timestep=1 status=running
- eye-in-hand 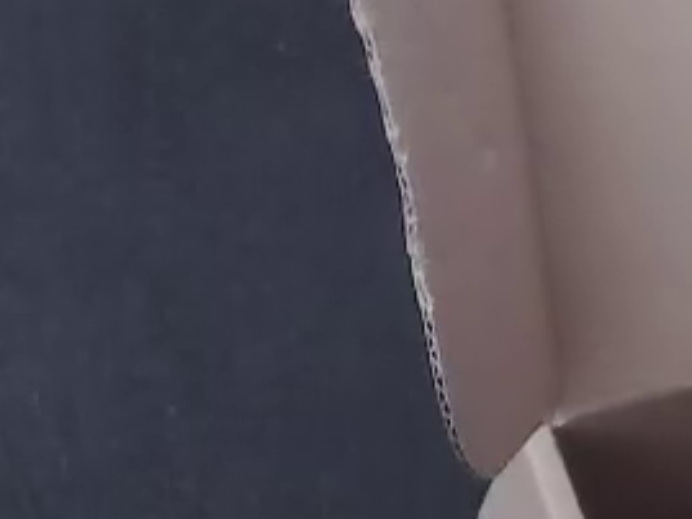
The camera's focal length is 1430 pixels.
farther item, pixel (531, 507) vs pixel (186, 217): Pixel (186, 217)
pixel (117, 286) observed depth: 0.372 metres
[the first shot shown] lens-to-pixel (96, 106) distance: 0.403 metres
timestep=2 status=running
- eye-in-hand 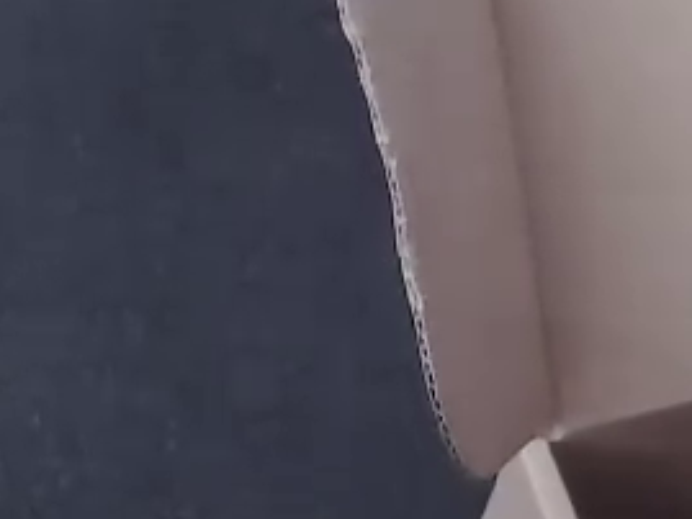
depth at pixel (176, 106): 0.415 metres
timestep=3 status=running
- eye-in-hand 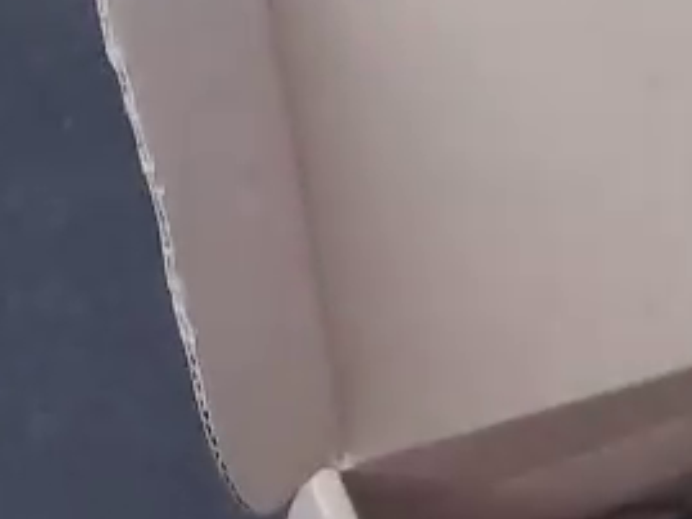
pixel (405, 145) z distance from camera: 0.265 metres
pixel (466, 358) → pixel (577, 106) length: 0.056 metres
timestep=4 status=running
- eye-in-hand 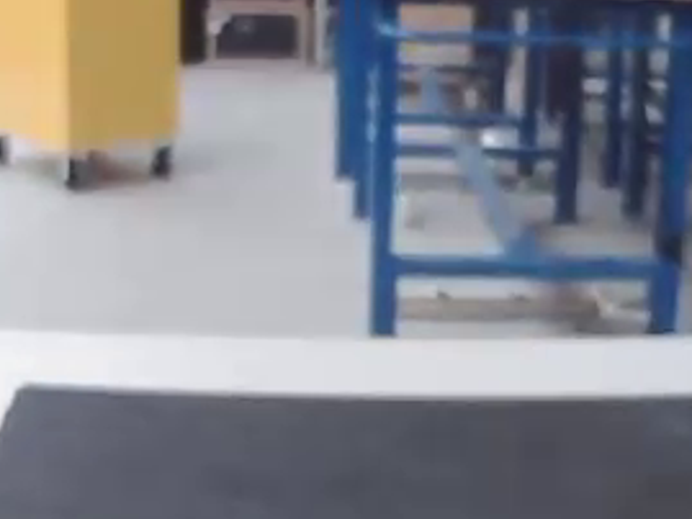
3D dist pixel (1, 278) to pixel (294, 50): 3.523 metres
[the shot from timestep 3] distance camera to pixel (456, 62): 0.270 metres
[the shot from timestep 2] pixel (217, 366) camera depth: 0.367 metres
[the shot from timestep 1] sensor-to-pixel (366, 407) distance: 0.359 metres
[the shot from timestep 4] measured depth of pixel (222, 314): 3.587 metres
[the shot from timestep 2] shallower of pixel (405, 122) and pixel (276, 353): Pixel (405, 122)
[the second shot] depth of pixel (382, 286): 0.386 metres
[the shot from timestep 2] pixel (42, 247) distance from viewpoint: 0.383 metres
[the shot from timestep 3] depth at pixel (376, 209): 0.263 metres
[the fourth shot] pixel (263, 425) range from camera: 0.952 metres
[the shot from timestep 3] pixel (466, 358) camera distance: 0.268 metres
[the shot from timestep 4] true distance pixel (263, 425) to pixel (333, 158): 4.208 metres
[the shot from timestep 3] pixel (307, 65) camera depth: 0.259 metres
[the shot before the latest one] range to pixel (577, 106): 0.280 metres
